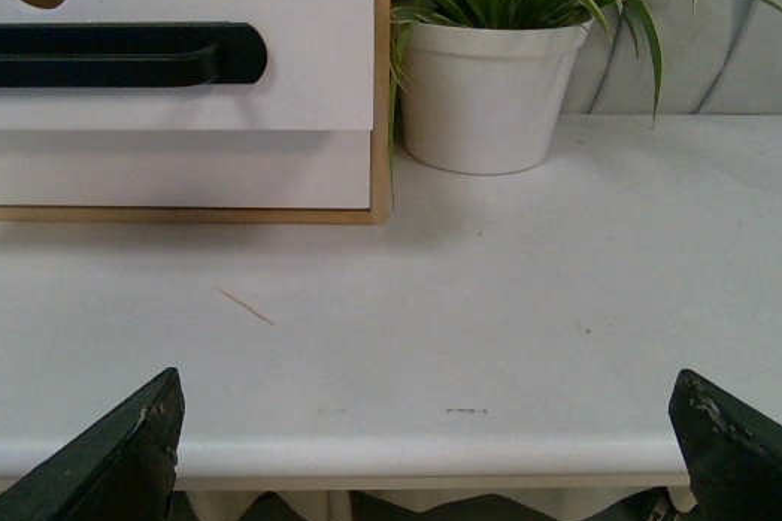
**Question:** How far should you strafe to line up with the thin splinter at (244, 305)? In cm, please.
**Answer:** 8.6 cm to the left

**Question:** What's the approach distance from the fingertips to the thin splinter at (244, 305)? In cm, please.
**Answer:** 23.0 cm

